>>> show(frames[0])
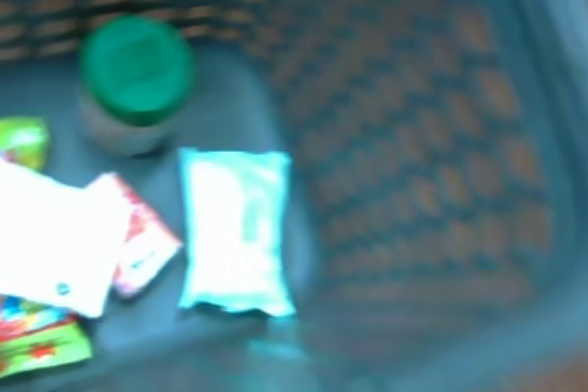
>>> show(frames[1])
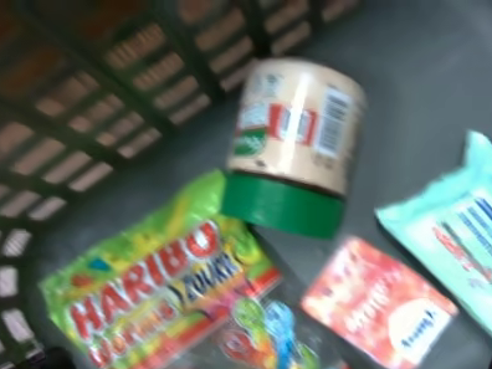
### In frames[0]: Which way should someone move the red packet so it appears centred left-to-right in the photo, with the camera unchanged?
right

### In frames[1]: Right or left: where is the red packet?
right

